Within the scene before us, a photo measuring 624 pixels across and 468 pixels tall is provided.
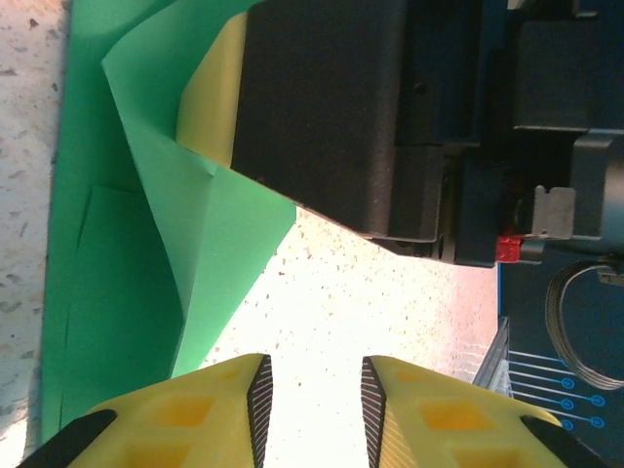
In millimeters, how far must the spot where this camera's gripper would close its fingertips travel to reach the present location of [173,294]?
55

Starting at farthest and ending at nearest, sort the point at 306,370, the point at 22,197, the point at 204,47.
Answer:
the point at 306,370
the point at 204,47
the point at 22,197

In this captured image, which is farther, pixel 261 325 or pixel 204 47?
pixel 261 325

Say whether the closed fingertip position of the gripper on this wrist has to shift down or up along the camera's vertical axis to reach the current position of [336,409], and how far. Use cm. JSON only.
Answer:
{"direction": "down", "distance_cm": 6.1}

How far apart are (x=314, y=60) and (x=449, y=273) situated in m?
0.32

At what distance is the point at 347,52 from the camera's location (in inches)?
2.98

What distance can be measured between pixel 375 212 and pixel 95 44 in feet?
0.28

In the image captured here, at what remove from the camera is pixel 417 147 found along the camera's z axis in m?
0.08

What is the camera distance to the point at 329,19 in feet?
0.25

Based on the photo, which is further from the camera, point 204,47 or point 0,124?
point 204,47

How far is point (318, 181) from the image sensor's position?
76 mm

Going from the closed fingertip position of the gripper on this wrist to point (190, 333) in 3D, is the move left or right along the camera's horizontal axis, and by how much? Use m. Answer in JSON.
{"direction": "left", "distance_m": 0.042}

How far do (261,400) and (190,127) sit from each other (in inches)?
2.79

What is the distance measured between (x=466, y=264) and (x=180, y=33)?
106 mm

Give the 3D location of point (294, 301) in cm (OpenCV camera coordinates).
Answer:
(-0.8, 3.1, 17.1)

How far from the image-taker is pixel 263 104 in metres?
0.08

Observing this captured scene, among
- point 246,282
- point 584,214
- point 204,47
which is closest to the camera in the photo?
point 584,214

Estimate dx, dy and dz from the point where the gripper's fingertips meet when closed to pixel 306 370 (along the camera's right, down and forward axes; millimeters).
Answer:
(-4, 31, 87)

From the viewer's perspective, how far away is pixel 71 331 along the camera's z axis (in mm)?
97

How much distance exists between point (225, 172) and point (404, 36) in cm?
7.9

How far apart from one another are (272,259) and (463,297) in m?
0.31

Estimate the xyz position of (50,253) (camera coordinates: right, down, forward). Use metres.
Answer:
(-0.064, 0.005, 0.092)

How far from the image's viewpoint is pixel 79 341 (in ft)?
0.32

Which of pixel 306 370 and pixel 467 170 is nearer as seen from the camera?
pixel 467 170

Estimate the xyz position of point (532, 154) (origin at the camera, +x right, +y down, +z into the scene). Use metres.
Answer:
(0.045, -0.016, 0.077)

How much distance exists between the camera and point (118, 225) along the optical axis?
0.11 metres

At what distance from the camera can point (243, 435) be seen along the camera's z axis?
0.209 ft
